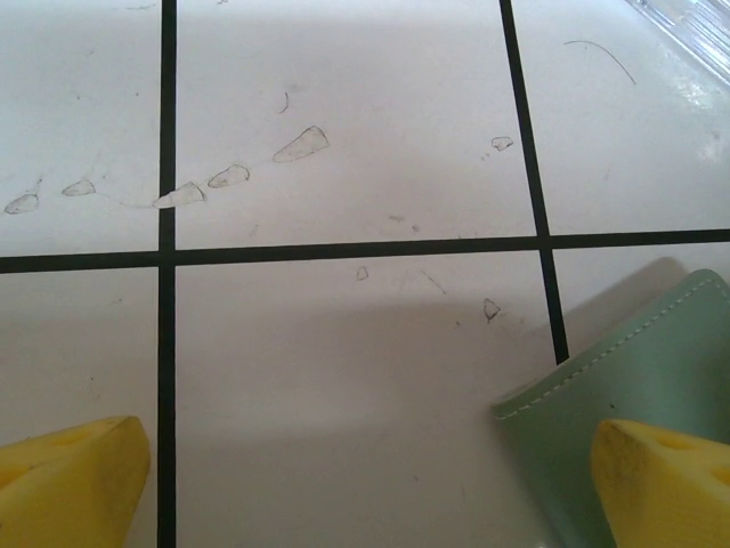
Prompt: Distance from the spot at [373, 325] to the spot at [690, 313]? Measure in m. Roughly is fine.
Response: 0.08

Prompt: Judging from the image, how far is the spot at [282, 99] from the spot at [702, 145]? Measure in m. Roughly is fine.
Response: 0.13

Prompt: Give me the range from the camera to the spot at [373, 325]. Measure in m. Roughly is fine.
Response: 0.11

